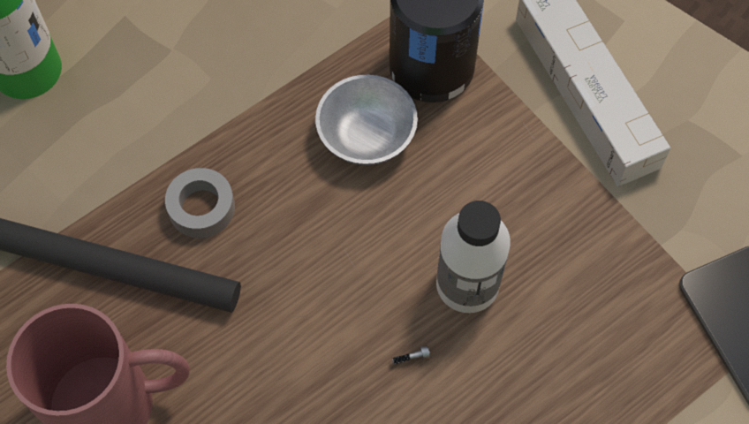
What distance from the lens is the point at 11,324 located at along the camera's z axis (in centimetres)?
93.1

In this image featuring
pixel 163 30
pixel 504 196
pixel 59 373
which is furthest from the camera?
pixel 163 30

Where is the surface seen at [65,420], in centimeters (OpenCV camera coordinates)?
(-20.7, 13.9, 79.5)

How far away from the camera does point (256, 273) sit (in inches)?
37.34

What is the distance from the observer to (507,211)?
971 mm

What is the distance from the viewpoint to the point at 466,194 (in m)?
0.98

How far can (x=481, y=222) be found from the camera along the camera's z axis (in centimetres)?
83.4

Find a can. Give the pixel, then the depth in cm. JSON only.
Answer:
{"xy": [434, 46], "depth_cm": 93.2}

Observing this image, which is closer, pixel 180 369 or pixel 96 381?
pixel 180 369

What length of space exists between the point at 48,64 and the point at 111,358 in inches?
10.30

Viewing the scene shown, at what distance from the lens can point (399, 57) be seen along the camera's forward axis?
0.97 meters

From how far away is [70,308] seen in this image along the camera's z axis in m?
0.82

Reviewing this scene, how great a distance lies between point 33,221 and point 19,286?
5.7 centimetres

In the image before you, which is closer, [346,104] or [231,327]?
[231,327]

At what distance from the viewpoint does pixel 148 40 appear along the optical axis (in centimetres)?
104.3

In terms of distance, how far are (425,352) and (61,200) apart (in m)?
0.33

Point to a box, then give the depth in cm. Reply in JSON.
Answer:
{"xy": [593, 88], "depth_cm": 97.7}

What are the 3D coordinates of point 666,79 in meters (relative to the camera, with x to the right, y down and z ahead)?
(0.252, -0.115, 1.024)

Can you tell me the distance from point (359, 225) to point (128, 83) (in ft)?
0.79
